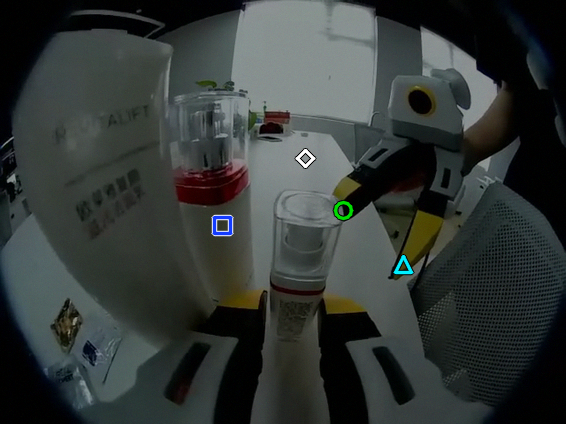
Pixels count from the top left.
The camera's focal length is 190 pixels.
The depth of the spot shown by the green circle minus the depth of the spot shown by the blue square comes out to 5.6 centimetres.
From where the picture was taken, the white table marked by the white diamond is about 66.4 centimetres away.
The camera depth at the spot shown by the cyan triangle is 9.8 centimetres.
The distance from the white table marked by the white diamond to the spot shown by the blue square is 62.1 centimetres.
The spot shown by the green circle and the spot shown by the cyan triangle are 6.2 centimetres apart.
